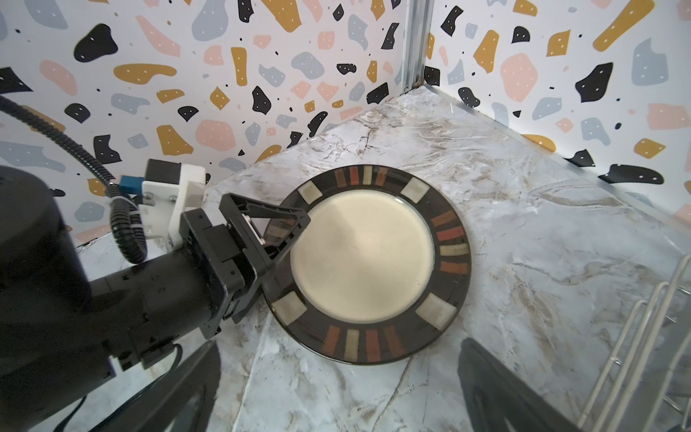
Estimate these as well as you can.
By how much, and which way, is the dish rack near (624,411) off to the side of the gripper?
220 mm to the right.
What advance is still needed to bring the fingertips level with the dish rack?
38 mm.
